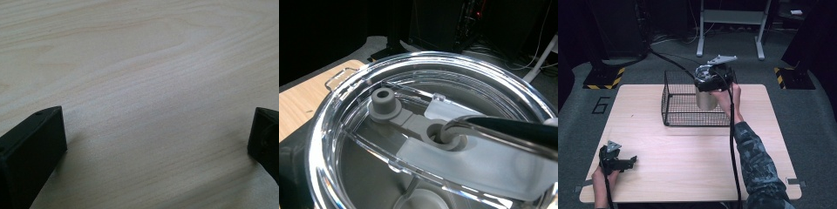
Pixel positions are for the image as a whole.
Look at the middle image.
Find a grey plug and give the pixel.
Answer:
(384, 102)

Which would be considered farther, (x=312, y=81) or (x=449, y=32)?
(x=449, y=32)

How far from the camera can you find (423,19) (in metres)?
1.50

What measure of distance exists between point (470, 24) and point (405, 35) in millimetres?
611

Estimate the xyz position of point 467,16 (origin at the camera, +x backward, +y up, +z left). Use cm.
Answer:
(-166.6, 77.5, -43.0)

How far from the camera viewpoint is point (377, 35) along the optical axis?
5.237ft

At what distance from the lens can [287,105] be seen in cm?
44.6

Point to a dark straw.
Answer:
(532, 134)

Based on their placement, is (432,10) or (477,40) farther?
(477,40)

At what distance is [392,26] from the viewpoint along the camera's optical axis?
1501 millimetres

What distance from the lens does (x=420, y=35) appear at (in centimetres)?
162.3

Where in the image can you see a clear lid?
[358, 87]

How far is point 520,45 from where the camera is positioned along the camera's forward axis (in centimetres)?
156.2

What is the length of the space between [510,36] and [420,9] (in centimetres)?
79.5

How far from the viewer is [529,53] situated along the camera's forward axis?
1.81 meters

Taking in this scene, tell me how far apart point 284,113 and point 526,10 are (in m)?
1.68

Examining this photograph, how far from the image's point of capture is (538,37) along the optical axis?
1692mm

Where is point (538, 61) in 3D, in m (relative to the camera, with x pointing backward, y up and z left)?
(-1.639, 0.368, -1.021)

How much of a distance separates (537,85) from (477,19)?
0.79 m

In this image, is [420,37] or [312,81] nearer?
[312,81]
